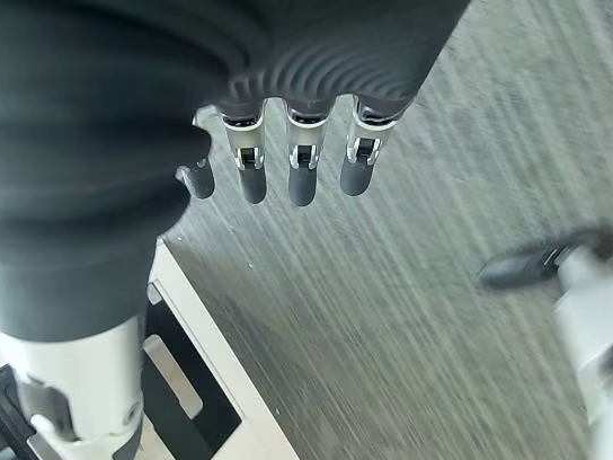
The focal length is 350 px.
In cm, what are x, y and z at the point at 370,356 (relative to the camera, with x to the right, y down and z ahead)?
(16.3, 32.9, 91.8)

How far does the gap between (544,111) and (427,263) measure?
0.31 metres

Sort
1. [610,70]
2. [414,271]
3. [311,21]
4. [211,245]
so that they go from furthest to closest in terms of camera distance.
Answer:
[211,245] → [414,271] → [610,70] → [311,21]

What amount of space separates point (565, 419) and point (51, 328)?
93.4 centimetres

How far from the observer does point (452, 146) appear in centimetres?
62.7

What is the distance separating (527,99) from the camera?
557mm

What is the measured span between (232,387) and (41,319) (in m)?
1.27

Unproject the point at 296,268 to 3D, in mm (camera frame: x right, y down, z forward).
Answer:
(-26, 103, 917)

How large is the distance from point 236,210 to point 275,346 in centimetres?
46.8

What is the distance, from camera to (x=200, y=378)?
1097 millimetres

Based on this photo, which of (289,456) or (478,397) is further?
(289,456)

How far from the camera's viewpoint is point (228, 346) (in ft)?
4.06

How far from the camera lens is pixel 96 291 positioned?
5.8 cm

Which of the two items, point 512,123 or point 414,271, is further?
point 414,271

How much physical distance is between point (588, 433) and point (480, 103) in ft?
2.16

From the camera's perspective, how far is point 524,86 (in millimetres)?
554

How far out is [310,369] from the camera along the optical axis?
3.493 ft

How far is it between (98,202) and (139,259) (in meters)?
0.01

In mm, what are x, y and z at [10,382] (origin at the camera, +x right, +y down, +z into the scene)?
(-703, 363, 761)

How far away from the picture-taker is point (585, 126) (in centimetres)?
53.9

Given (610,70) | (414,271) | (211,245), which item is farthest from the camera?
(211,245)

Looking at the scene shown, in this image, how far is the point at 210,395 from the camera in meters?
1.11

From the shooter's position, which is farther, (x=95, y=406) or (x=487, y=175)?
(x=487, y=175)
